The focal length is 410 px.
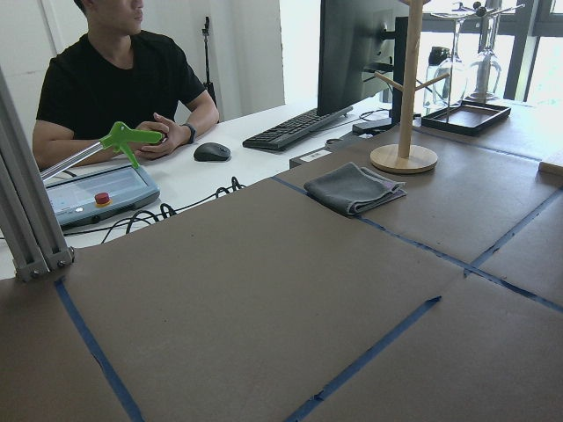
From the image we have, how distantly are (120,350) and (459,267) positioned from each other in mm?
402

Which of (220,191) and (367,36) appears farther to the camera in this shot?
(367,36)

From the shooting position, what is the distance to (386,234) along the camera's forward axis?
58.4 cm

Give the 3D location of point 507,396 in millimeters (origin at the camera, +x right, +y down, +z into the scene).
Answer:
(192, 157, 348)

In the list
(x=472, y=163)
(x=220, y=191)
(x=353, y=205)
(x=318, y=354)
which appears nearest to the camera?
(x=318, y=354)

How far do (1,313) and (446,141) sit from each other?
84.5 cm

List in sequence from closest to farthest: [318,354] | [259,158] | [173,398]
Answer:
[173,398] → [318,354] → [259,158]

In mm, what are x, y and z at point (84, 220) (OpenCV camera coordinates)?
(-408, 14, 847)

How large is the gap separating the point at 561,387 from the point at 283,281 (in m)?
0.29

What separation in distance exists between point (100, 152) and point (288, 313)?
33.28 inches

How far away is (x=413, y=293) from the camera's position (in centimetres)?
47.0

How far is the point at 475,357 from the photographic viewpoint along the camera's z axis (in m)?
0.39

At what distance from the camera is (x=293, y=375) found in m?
0.38

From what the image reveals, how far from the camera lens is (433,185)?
2.326 feet

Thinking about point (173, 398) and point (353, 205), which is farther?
point (353, 205)

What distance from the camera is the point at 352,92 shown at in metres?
1.05

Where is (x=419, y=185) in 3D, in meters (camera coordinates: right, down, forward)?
(0.240, -0.049, 0.716)

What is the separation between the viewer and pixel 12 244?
1.654 feet

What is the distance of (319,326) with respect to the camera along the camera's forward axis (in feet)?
1.42

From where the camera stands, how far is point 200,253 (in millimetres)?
570

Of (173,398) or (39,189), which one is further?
(39,189)

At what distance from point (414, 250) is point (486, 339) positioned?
6.38 inches

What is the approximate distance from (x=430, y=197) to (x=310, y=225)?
21.3 centimetres
